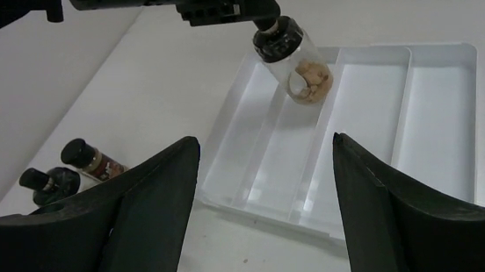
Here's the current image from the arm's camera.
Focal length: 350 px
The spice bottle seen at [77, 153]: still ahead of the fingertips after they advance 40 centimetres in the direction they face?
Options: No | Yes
No
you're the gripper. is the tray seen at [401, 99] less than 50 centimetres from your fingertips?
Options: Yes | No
Yes
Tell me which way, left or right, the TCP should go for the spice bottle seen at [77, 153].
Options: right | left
left
